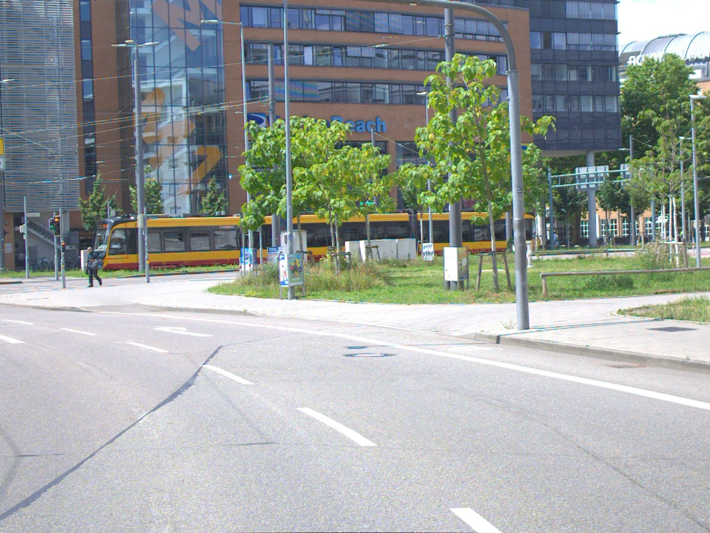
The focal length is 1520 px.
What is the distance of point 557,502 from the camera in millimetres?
9217

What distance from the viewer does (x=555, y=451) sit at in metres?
11.6

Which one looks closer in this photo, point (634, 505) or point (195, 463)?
point (634, 505)

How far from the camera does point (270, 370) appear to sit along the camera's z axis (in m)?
19.9

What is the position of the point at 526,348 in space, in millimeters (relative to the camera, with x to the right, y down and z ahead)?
(2684, 1271, 23792)

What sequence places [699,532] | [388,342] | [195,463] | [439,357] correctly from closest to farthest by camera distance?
[699,532], [195,463], [439,357], [388,342]

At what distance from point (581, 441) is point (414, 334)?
15.7 metres

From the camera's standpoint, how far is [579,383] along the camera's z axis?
17.5m

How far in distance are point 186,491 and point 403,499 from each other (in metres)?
1.44

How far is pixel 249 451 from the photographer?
11.8 metres

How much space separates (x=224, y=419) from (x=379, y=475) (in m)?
3.86

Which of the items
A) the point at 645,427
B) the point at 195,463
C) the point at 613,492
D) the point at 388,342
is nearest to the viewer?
the point at 613,492

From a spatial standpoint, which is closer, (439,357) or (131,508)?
(131,508)

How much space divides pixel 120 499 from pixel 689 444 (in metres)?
4.62

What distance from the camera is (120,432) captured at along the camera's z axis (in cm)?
1318

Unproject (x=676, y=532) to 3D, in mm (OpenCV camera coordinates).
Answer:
(1731, 1419, 8192)

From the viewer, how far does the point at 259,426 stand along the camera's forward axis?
1355 centimetres

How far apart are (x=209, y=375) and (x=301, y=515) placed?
10.5 m

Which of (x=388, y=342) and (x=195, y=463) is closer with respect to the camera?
(x=195, y=463)

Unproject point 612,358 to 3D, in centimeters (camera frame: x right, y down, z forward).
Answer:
(354, 126, 2095)

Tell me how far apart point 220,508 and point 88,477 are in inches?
71.6

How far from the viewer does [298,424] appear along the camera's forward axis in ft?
44.5

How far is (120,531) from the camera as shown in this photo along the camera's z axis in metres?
8.43
